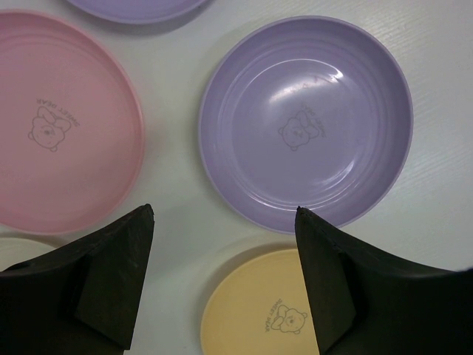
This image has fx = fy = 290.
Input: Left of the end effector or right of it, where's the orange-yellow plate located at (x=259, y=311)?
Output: right
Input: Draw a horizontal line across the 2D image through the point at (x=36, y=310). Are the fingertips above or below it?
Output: above
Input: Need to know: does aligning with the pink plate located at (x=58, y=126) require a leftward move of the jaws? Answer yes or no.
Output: yes
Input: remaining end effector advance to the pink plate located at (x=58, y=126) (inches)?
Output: 5.4 in
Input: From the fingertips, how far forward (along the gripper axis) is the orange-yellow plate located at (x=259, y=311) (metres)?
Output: 0.012 m
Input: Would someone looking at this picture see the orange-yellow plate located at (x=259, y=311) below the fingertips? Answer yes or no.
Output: yes
